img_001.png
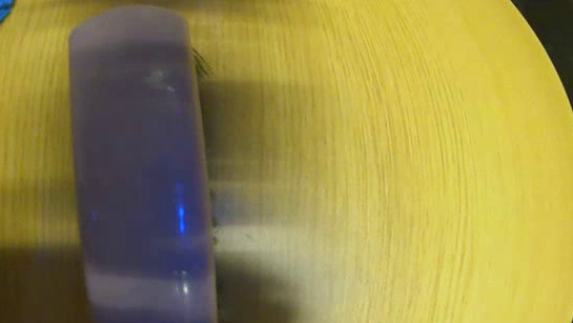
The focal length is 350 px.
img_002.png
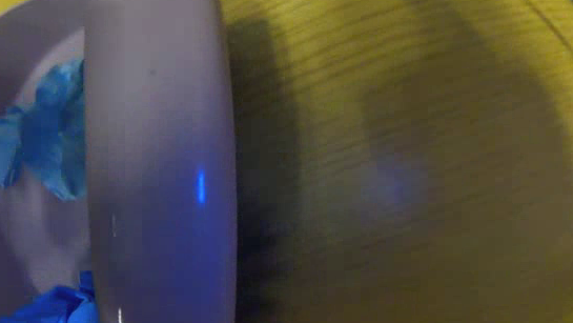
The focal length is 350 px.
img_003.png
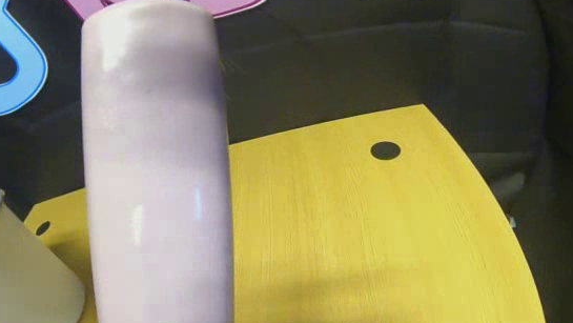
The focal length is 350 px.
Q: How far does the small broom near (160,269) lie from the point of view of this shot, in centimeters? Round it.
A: Close to 8 centimeters.
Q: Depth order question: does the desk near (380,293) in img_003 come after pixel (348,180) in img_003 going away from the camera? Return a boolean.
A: False
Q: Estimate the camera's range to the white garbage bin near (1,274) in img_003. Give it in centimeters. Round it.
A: I'd say 30 centimeters.
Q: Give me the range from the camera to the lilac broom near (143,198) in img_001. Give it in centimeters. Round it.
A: Close to 9 centimeters.
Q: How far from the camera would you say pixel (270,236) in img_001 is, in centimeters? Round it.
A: It's about 13 centimeters away.
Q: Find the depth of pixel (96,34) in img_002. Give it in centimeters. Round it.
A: Roughly 7 centimeters from the viewpoint.
